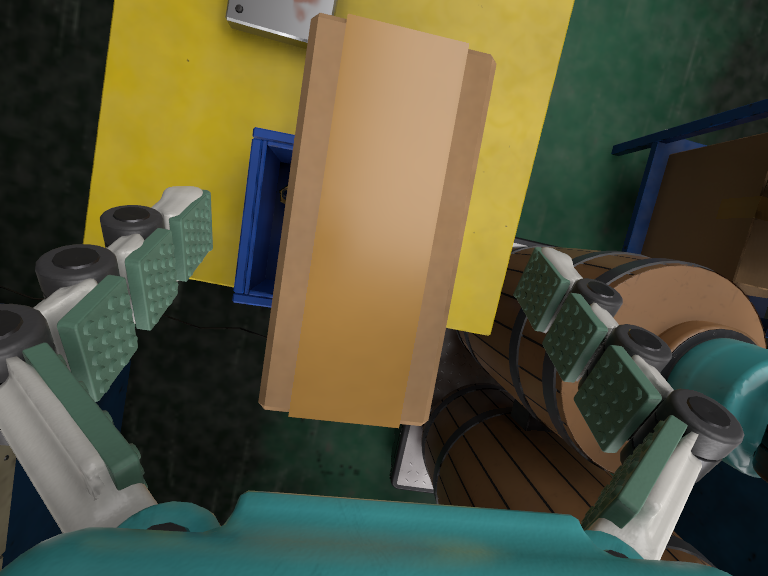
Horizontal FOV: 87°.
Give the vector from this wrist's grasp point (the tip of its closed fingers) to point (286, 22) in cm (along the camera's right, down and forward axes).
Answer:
(-9.2, -24.4, 24.5)

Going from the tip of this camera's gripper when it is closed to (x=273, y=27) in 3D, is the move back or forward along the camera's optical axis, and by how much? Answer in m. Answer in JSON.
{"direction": "forward", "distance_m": 0.244}

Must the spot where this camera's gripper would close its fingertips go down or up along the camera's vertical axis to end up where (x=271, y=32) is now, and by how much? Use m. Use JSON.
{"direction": "up", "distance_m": 0.235}

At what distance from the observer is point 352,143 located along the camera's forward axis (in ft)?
0.518

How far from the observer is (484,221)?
0.466 metres

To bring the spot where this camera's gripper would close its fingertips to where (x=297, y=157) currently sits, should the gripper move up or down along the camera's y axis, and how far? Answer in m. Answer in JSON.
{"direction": "up", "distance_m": 0.036}

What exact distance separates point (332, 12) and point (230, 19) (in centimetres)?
9.9

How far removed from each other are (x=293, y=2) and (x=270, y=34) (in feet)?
0.121

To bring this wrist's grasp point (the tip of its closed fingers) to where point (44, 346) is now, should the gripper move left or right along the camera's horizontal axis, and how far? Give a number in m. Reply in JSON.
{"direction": "left", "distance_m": 0.056}

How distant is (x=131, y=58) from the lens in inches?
15.74

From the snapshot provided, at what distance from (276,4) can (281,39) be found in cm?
2.9

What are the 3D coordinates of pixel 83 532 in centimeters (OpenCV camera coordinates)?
(-2.9, 2.3, 3.8)

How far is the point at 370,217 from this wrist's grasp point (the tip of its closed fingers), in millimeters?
19

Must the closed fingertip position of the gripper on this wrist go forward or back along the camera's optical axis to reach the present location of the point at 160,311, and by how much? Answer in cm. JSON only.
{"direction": "back", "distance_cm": 3.8}

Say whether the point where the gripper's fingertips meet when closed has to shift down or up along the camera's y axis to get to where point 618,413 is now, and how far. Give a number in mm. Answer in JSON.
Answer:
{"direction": "down", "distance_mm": 46}

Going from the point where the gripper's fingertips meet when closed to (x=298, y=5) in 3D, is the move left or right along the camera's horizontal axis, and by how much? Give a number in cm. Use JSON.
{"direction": "left", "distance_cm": 8.0}

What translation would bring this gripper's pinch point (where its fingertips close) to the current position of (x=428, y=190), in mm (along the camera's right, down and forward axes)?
(21, -24, 15)

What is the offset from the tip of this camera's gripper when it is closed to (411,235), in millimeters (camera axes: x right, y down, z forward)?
(14, -6, 17)

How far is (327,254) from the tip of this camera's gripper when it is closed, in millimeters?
24

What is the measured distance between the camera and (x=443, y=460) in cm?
100.0
